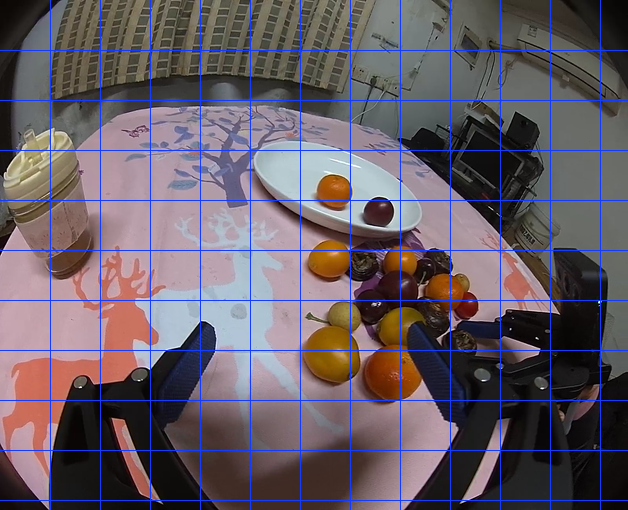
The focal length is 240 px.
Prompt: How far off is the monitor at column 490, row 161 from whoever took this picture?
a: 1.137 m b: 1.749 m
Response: a

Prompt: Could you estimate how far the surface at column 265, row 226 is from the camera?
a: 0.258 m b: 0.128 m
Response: a

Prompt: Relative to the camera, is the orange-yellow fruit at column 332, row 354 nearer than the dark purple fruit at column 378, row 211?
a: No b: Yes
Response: b

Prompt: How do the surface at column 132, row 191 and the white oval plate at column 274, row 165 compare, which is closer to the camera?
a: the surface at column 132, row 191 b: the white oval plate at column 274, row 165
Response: a

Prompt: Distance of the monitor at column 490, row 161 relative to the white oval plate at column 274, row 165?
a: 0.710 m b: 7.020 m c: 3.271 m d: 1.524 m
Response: d

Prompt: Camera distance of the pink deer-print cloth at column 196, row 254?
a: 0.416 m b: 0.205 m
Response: b

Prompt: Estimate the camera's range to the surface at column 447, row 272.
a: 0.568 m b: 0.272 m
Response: b

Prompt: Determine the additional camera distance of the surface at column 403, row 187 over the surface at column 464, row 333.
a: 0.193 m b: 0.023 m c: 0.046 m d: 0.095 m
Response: a

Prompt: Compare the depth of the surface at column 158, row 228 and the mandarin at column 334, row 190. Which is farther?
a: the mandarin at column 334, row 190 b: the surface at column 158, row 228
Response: a

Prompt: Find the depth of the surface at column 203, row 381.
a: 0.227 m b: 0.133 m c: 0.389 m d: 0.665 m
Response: b

